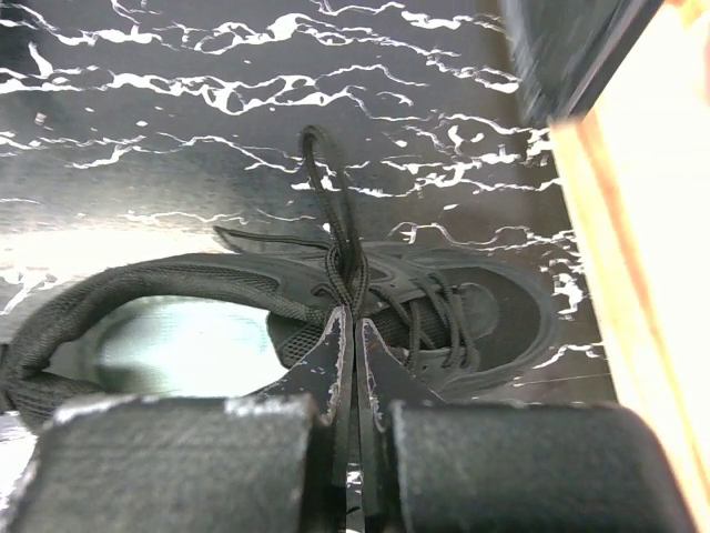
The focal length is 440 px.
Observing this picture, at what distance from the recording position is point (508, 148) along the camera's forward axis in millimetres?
354

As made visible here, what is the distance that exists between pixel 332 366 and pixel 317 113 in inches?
9.82

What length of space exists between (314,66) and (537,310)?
0.230m

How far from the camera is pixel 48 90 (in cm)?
25.8

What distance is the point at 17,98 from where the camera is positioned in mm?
252

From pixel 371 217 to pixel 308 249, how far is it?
0.051 metres

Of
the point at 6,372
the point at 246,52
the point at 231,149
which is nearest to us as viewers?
the point at 6,372

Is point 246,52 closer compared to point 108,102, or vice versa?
point 108,102

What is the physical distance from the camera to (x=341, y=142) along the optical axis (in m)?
0.308

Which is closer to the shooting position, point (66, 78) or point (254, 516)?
point (254, 516)

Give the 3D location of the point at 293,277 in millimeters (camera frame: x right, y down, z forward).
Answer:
(-26, 2, 173)

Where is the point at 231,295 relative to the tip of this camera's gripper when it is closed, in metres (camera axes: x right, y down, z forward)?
(-0.047, -0.010, 0.017)

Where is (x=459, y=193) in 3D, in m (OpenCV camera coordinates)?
(0.076, -0.058, 0.327)

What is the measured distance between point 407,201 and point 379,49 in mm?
129

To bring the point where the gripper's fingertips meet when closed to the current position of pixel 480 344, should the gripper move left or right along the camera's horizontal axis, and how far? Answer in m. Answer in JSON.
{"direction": "right", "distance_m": 0.063}

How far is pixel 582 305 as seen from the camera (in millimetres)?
336

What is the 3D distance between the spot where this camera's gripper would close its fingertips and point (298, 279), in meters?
0.035

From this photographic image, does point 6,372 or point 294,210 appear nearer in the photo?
point 6,372

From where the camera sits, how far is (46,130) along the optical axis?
0.252m

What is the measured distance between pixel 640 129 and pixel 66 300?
1.497ft

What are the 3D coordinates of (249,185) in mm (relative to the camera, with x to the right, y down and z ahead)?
(-71, -55, 280)

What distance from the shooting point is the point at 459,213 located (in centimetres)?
32.3

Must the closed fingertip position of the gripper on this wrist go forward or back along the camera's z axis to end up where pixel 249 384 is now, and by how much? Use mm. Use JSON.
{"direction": "forward", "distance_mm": 52}

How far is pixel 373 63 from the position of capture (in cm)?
33.4

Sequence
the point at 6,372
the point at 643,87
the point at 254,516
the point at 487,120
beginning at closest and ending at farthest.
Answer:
the point at 254,516 < the point at 6,372 < the point at 487,120 < the point at 643,87

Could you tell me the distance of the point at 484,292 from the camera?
0.227m
